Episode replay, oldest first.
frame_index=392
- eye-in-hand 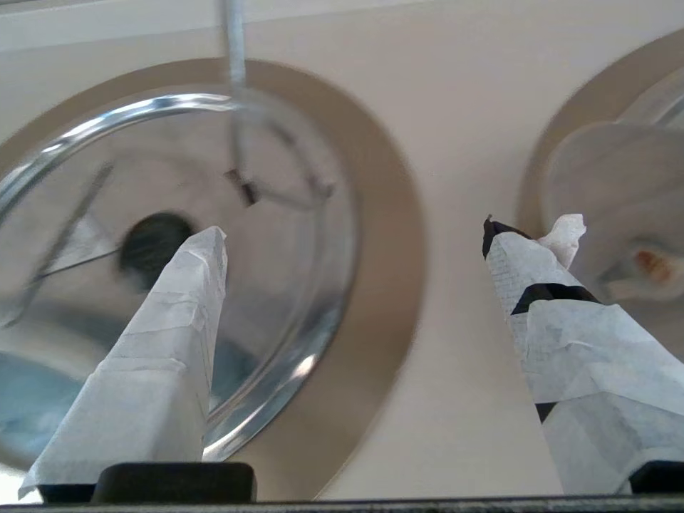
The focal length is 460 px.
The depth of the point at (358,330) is 213 millimeters.
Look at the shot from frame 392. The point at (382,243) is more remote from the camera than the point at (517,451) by 55 millimeters.
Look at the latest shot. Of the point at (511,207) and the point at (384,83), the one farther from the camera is the point at (384,83).
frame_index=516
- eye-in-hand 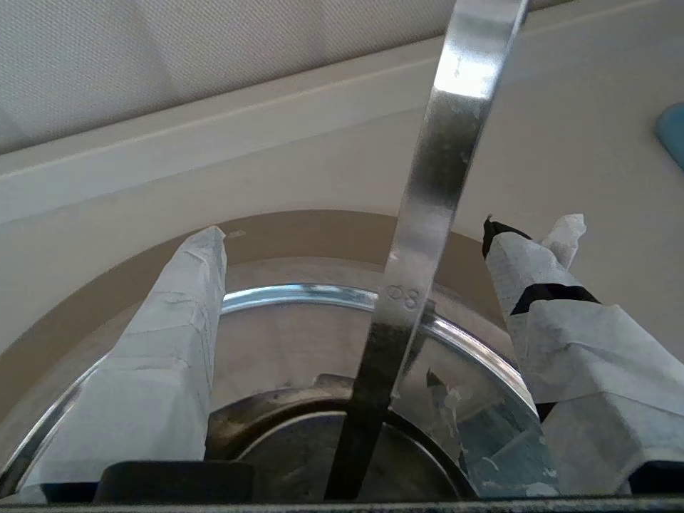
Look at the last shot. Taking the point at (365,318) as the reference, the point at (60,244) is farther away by 29 millimeters.
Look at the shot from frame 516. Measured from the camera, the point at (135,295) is 199 millimeters away.
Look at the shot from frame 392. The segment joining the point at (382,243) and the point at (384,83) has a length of 113 millimeters.
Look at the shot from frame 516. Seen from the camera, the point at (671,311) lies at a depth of 192 millimeters.
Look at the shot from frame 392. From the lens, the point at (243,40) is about 325 millimeters away.
